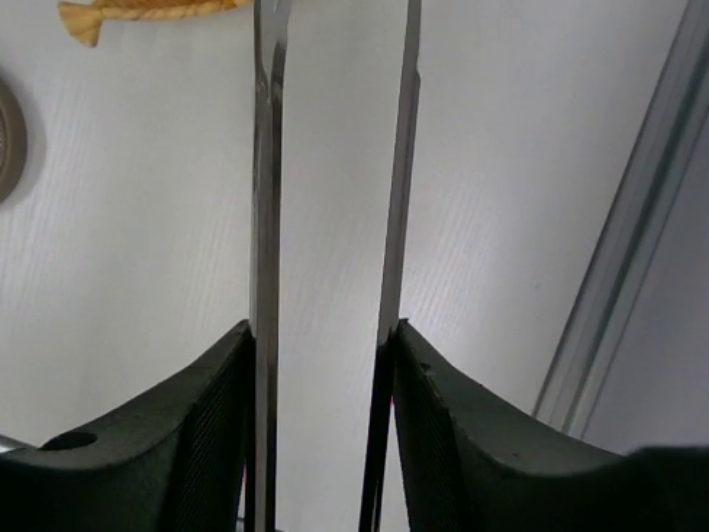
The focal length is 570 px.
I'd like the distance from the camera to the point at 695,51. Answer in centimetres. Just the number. 35.1
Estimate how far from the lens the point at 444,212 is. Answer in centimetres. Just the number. 37.5
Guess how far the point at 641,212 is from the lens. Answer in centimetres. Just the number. 36.8
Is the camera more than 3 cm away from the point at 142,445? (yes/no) Yes.
